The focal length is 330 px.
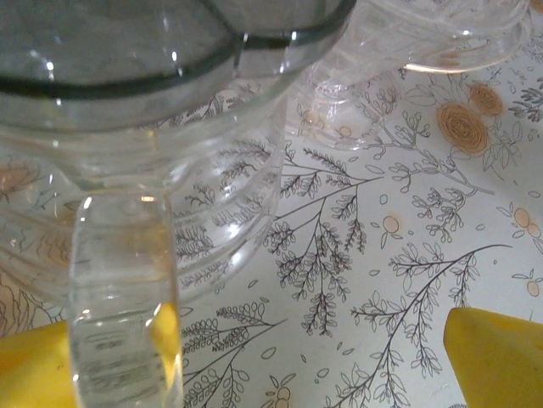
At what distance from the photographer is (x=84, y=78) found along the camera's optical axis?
0.149m

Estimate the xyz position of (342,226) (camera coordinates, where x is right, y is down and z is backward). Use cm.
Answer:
(3.3, 1.0, -15.9)

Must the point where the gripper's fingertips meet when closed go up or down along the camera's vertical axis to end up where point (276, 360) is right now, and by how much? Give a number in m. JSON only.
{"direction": "down", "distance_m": 0.026}

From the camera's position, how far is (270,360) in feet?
0.417

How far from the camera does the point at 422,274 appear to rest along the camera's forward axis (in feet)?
0.530

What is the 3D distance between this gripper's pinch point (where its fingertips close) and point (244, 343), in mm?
41

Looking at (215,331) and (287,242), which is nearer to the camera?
(215,331)

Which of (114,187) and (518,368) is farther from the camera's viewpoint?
(114,187)

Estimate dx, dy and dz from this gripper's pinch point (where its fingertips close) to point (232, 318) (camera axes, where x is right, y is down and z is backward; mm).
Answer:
(-18, 10, -36)

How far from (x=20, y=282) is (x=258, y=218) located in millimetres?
91

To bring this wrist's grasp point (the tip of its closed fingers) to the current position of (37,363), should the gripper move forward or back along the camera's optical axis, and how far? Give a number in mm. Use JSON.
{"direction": "back", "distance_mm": 28}

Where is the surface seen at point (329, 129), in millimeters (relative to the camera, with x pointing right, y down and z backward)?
(30, -40, -179)

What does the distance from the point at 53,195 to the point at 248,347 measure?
0.313ft

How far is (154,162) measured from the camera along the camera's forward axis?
0.473 ft

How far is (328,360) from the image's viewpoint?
13.3 cm

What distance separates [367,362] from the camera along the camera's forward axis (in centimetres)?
13.8

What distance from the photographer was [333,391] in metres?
0.130

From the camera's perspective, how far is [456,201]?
0.609 ft

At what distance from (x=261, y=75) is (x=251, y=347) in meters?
0.134

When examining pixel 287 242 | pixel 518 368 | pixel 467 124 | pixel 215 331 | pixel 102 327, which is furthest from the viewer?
pixel 467 124

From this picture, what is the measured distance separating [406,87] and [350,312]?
0.148m

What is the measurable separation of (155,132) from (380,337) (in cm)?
13.5

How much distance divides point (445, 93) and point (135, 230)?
21.1 centimetres

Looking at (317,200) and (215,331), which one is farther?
(317,200)

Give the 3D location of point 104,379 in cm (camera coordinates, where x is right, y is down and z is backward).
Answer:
(-4.6, 4.7, -8.9)

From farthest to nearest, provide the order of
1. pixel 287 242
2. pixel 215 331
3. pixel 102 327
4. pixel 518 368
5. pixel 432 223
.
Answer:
pixel 432 223, pixel 287 242, pixel 215 331, pixel 102 327, pixel 518 368

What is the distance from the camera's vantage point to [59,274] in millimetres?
118
